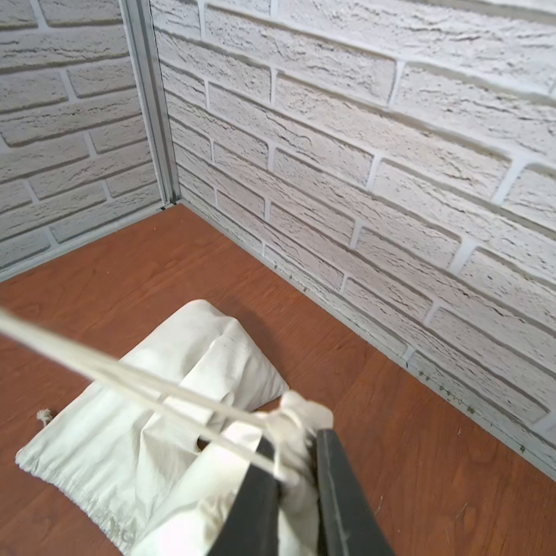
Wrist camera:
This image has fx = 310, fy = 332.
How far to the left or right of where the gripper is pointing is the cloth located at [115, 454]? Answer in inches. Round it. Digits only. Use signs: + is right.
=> -8
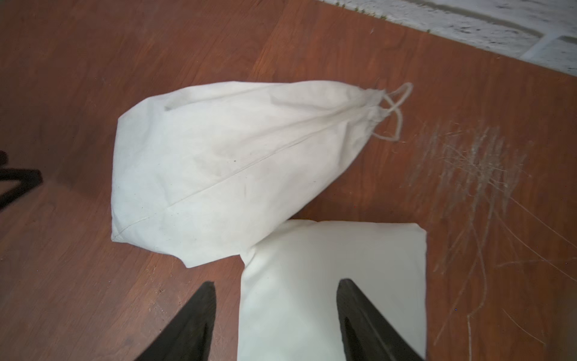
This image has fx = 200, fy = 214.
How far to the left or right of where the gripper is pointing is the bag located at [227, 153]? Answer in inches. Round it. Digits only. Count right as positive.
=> -2
